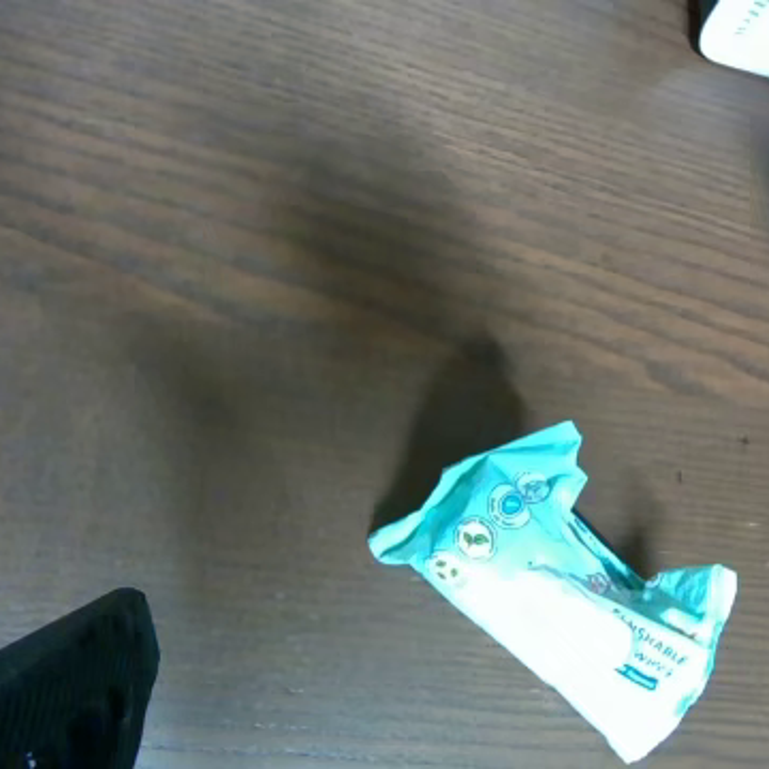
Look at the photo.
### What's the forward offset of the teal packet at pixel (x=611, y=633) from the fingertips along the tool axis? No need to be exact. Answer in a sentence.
Counting only the direction the gripper points, the teal packet at pixel (x=611, y=633) is ahead of the jaw tips by 9 cm.

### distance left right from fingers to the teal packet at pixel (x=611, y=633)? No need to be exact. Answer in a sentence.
With respect to the gripper tips, the lateral displacement of the teal packet at pixel (x=611, y=633) is 4 cm right.

